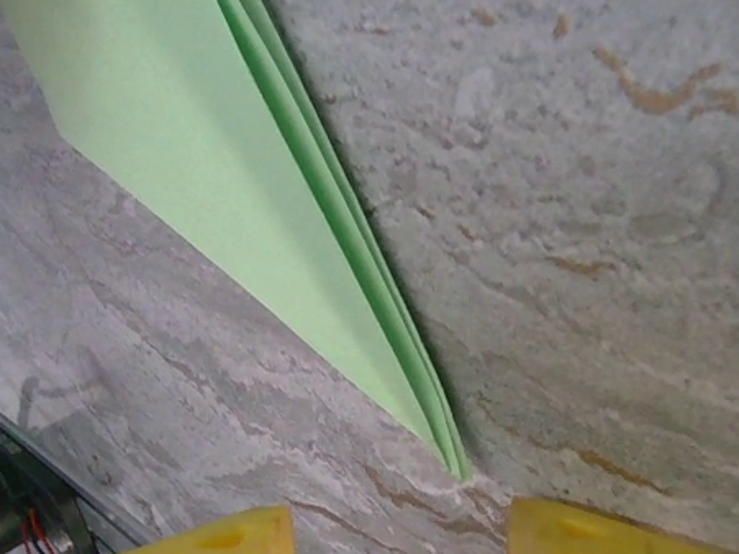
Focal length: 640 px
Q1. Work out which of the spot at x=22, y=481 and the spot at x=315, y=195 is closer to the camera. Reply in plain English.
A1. The spot at x=315, y=195 is the nearer one.

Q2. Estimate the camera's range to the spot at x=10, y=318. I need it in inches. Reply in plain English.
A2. Estimated at 11.7 inches.

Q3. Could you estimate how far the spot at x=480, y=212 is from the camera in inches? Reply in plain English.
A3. That's 3.2 inches.

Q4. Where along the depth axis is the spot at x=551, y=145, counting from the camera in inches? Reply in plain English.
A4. It's about 2.8 inches away.

